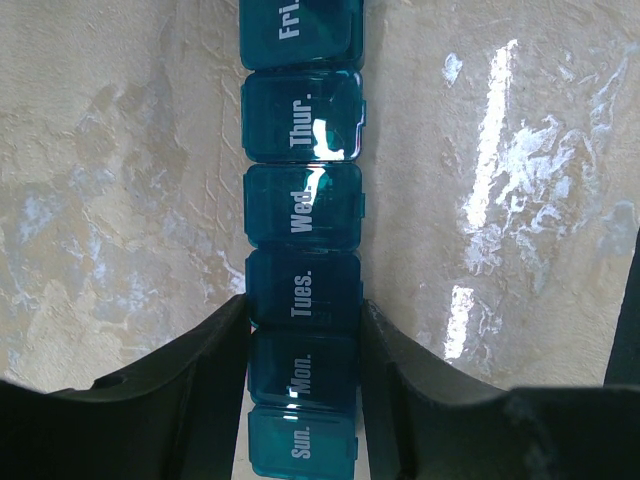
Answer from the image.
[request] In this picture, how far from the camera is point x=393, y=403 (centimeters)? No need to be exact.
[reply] Estimated at 8 cm.
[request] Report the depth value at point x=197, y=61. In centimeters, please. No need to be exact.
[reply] Around 15 cm.
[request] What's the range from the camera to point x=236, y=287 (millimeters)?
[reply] Roughly 160 mm.
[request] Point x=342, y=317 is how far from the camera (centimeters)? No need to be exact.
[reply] Its depth is about 13 cm.
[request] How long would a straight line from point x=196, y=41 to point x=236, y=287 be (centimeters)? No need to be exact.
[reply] About 10 cm, straight-line.
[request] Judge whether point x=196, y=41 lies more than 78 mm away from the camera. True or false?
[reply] True
